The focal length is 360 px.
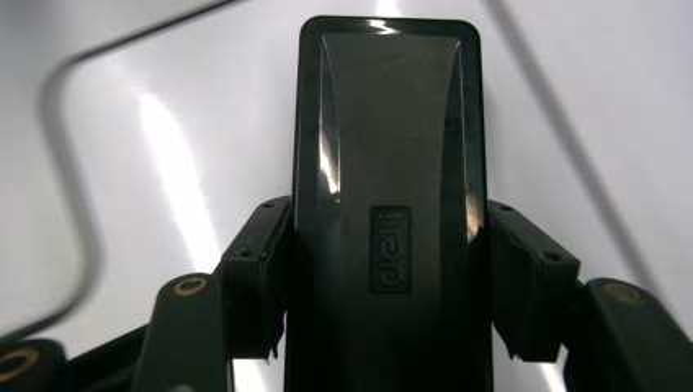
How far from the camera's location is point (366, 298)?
0.247 feet

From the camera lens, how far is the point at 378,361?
0.07 meters

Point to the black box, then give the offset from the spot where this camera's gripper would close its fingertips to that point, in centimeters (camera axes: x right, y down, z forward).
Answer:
(388, 188), offset (0.1, -0.8, -3.4)

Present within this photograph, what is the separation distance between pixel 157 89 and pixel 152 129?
15mm

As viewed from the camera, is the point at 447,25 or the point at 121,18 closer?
the point at 447,25

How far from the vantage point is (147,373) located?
4.2cm

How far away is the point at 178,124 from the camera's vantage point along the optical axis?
123mm

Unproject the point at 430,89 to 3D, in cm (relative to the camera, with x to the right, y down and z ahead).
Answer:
(1.9, -2.5, 8.2)

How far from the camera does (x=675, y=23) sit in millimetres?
133

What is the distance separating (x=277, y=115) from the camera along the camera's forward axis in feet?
0.41

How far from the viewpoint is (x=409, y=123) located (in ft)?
0.26

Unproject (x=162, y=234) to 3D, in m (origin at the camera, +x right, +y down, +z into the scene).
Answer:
(-0.061, 0.013, 0.117)

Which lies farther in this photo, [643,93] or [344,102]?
[643,93]

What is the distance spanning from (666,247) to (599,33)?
8.1cm

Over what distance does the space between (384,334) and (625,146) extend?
0.12 metres

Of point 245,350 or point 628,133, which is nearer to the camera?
point 245,350

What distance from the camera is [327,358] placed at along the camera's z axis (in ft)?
0.24

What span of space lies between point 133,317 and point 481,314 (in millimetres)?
105
